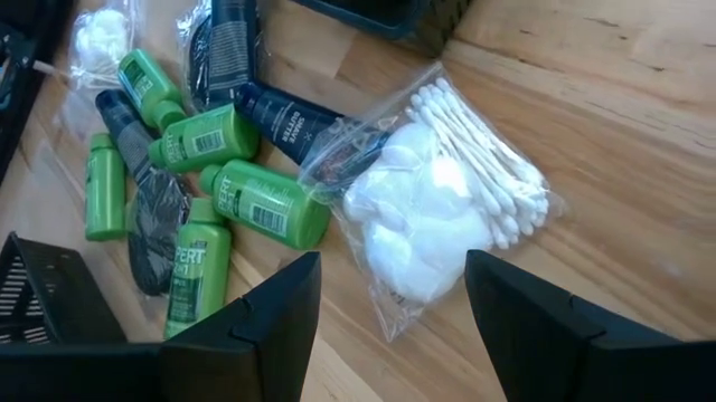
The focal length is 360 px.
[request] To center the gripper on the green bottle near [262, 200], go left or right?
[reply] left
[request] How far forward along the approach axis does the green bottle near [262, 200] sit relative to the gripper's fingertips (inches)?
[reply] 3.9
